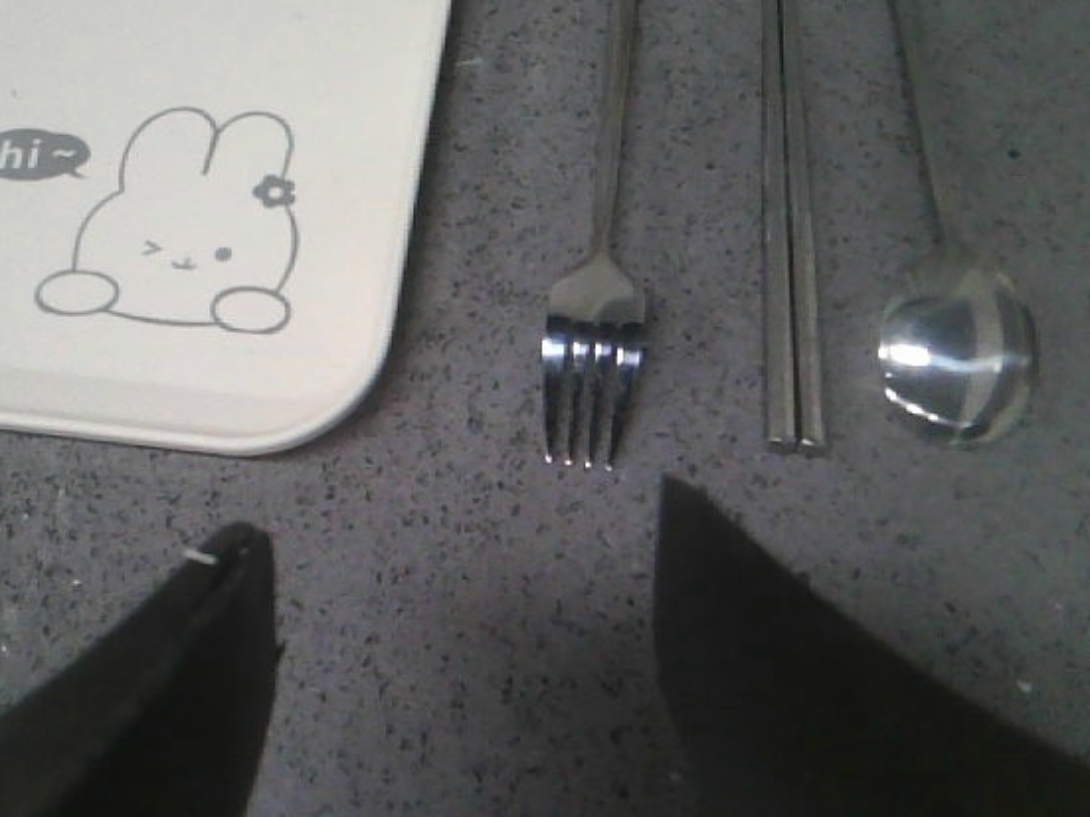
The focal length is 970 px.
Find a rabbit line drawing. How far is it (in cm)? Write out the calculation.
Position in the image: (190, 244)
Edges: (93, 207), (298, 226)
Size in pixels = sqrt((298 - 93)^2 + (226 - 207)^2) = 206 px
Real size ≈ 5.8 cm
Depth = focal length * real size / size in pixels = 970 * 5.8 / 206 = 27.3 cm
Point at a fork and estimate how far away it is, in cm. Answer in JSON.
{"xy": [596, 317], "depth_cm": 24.1}
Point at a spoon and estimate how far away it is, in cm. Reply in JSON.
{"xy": [956, 331], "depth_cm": 24.2}
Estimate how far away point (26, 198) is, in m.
0.273
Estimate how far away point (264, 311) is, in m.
0.255
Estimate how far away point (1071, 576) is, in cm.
21.6
